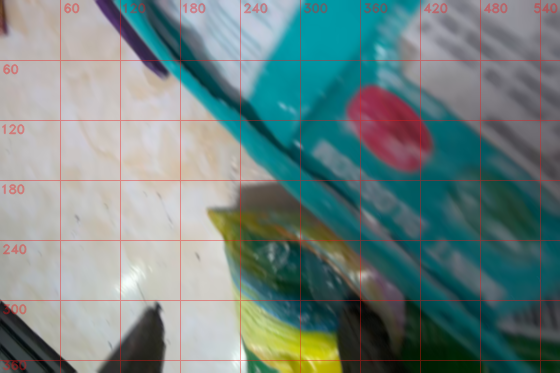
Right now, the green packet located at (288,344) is 2.0 cm from the gripper tips.
